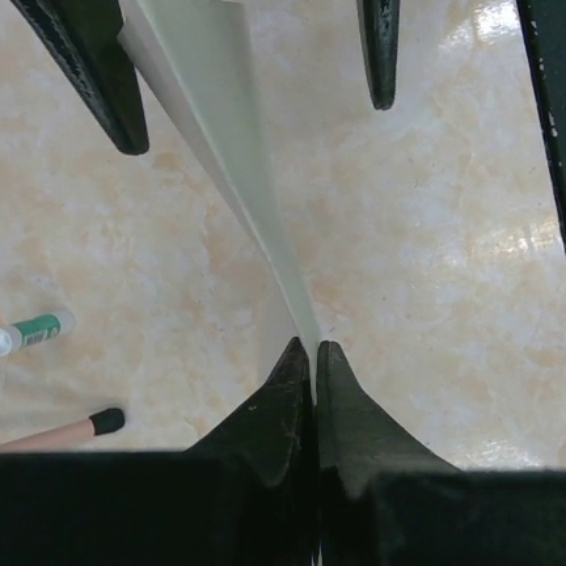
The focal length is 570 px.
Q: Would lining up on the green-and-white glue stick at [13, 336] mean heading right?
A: No.
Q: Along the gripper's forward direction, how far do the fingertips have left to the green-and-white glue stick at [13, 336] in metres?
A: About 0.144 m.
